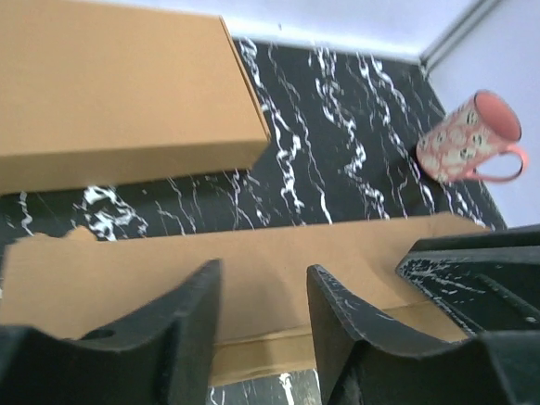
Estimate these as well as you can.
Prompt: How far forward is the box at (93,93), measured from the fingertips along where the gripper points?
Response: 22.1cm

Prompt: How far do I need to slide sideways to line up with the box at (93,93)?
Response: left by 15.9cm

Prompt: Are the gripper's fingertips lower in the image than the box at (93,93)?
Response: yes

